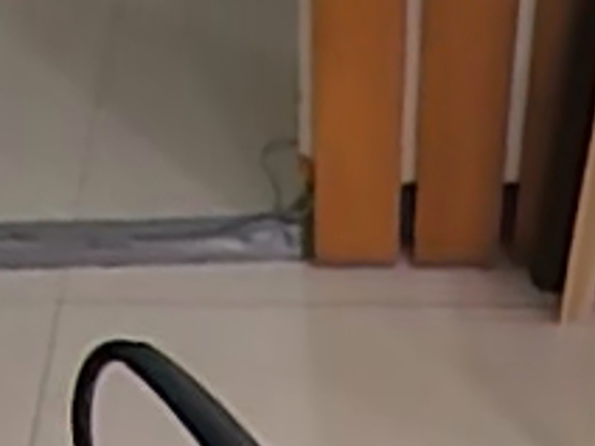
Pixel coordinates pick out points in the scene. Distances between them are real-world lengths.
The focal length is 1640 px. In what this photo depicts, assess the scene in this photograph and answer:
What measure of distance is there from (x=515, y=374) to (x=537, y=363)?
25 mm

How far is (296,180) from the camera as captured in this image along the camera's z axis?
6.182ft

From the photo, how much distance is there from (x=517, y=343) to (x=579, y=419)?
156 millimetres

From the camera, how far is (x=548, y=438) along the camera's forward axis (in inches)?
60.01

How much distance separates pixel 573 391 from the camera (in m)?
1.536

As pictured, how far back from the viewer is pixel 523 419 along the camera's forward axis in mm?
1564

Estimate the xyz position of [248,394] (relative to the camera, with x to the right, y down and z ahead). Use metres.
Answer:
(-0.052, 0.184, 1.765)

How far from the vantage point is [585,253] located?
1.557m

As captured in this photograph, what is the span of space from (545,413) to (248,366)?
1.193 feet

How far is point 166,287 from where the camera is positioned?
1829 mm

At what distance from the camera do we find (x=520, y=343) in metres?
1.631

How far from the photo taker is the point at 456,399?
5.293 feet

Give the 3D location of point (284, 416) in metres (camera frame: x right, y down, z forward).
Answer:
(-0.013, 0.203, 1.713)

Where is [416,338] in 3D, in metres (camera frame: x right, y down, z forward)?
(0.122, 0.118, 1.666)

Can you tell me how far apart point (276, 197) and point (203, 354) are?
0.802ft

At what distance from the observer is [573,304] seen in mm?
1641
